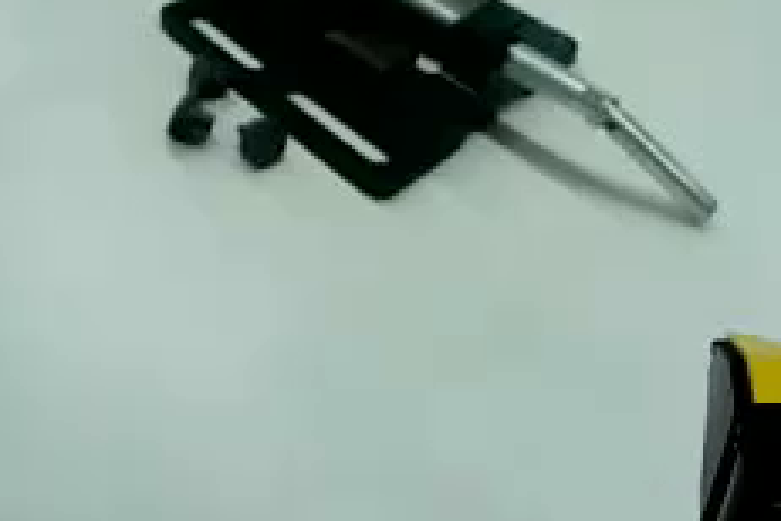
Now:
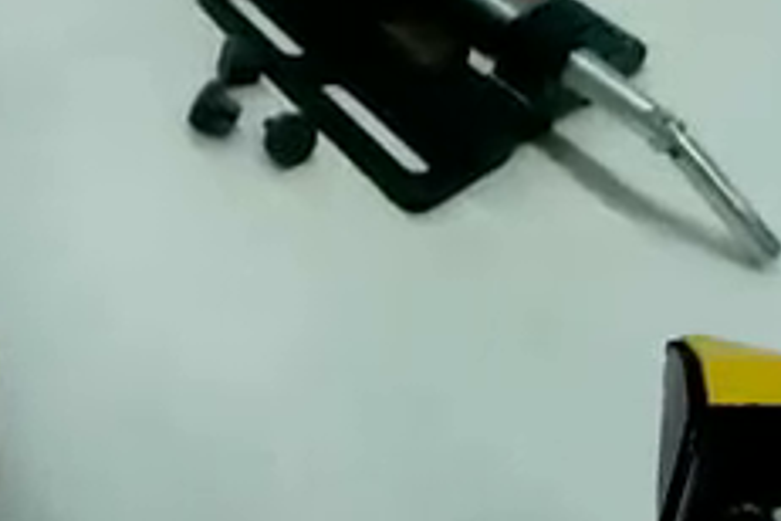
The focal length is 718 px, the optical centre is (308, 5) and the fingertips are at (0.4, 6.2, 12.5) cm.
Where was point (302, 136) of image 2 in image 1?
[272, 140]
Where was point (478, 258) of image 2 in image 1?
[441, 243]
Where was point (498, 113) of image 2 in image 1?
[449, 106]
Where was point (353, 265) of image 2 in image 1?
[321, 258]
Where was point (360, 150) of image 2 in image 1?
[325, 148]
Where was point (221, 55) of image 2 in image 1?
[190, 74]
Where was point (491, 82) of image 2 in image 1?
[441, 79]
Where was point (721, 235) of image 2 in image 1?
[662, 198]
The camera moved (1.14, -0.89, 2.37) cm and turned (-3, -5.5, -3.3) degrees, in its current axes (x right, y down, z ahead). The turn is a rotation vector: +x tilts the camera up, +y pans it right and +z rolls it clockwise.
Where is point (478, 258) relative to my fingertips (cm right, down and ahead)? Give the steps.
In image 1: (441, 243)
Lens distortion: too large to triangulate
Depth by eye ~ 20.6 cm
Right of the camera ~ 5.2 cm
Down from the camera ~ 7.7 cm
From the fingertips = (right, down, depth) - fingertips = (5.2, 7.7, 20.6) - (0.4, 6.2, 12.5) = (4.8, 1.5, 8.1) cm
Between the fingers? no
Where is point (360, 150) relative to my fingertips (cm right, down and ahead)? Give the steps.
In image 1: (325, 148)
Lens distortion: small
With the camera's turn undone = (325, 148) rotated by (3, 5.5, 3.3) degrees = (387, 113)
Disparity in y = 113 - 150 = -37 px
Pixels from centre = 113 - 5 = 108 px
Depth = (focal length * move down - pixels from centre * move ahead) / disparity = (718 * (-0.89) - 108 * 2.37) / (-37) = (-639.02 - 255.96) / (-37) = -894.98 / (-37) = 24.2 cm
Right of the camera = (x - centre x) * depth / focal length = (360 - 308) * 24.2 / 718 = 1.8 cm
Down from the camera = (y - centre y) * depth / focal length = (150 - 5) * 24.2 / 718 = 4.9 cm
From the fingertips = (right, down, depth) - fingertips = (1.8, 4.9, 24.2) - (0.4, 6.2, 12.5) = (1.4, -1.3, 11.7) cm
Between the fingers? no
